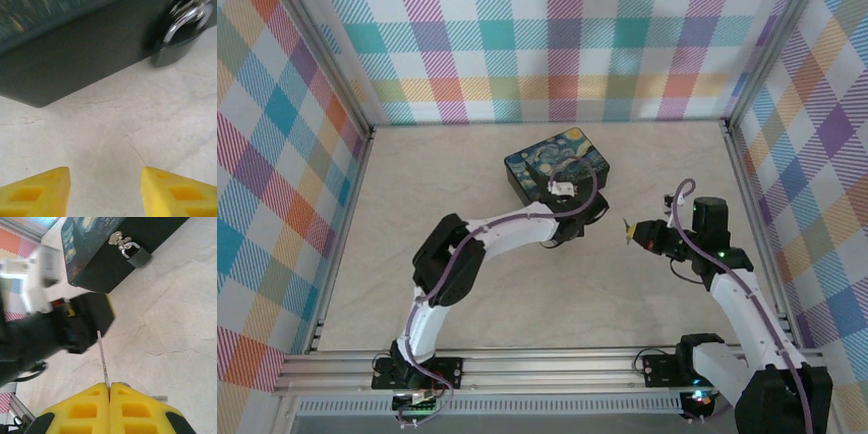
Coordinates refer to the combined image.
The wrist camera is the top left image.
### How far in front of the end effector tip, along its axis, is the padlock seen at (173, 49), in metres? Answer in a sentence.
The axial distance from the jaws to the padlock seen at (173, 49) is 0.052 m.

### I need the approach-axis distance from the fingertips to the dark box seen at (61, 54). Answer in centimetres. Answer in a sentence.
The gripper's remaining advance to be level with the dark box seen at (61, 54) is 1.8 cm.

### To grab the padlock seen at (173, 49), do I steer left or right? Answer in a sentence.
The lateral correction needed for the padlock seen at (173, 49) is to the right.

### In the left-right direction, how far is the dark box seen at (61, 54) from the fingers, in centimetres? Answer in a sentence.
The off-center distance of the dark box seen at (61, 54) from the gripper centerline is 2.1 cm left.

